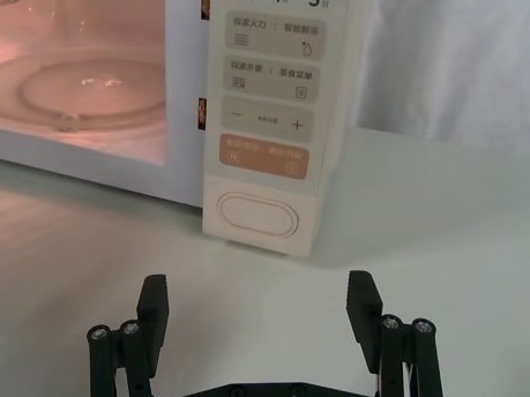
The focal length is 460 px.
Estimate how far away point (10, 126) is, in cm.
39.3
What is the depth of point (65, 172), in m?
0.39
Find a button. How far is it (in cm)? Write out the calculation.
Pixel: (259, 215)
Endpoints: (218, 205), (298, 223)
Apparent span = √((298 − 218)² + (223 − 205)²) = 82 px
Real span ≈ 5.7 cm
Distance = focal length × real span / apparent span = 460 × 5.7 / 82 = 32.0 cm
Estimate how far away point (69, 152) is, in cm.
37.5
